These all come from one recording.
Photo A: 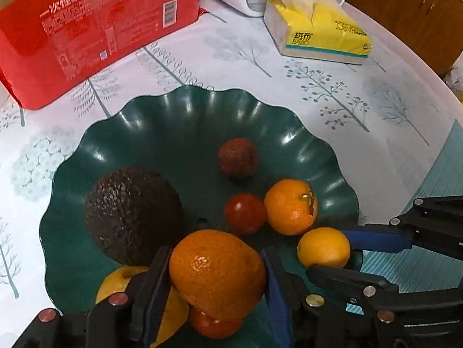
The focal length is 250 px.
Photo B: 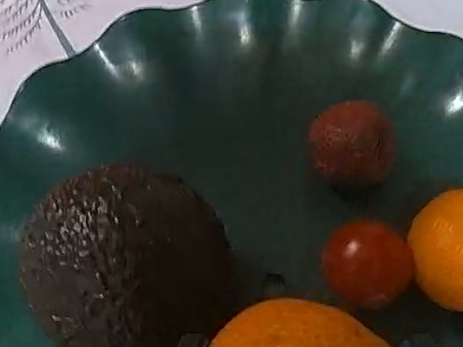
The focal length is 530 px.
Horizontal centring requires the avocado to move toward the right.
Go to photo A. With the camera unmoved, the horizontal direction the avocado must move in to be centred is right.
